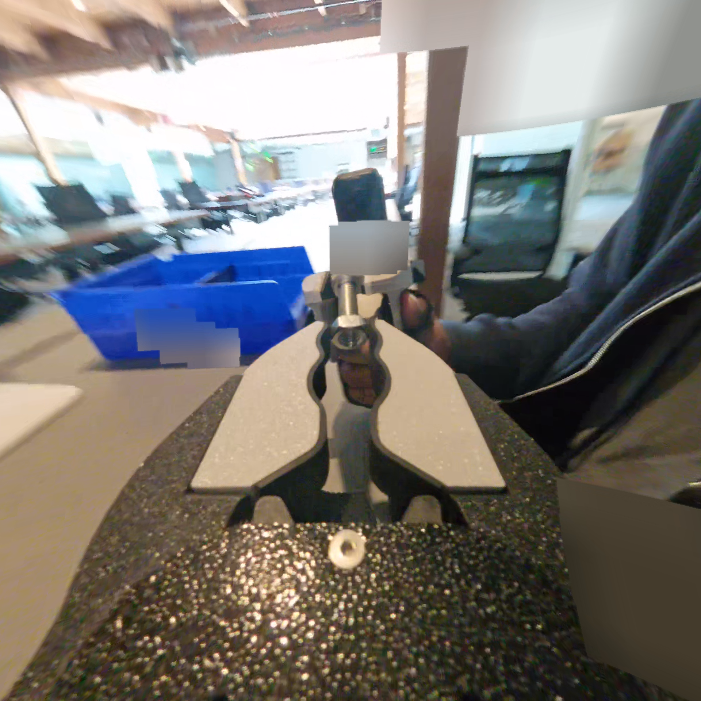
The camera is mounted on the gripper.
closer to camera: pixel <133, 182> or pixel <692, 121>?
pixel <692, 121>
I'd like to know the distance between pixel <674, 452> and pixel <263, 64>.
22 feet
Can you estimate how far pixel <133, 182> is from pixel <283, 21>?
11 feet
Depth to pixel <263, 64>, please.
16 feet
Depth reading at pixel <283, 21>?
15 feet
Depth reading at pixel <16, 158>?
14 feet
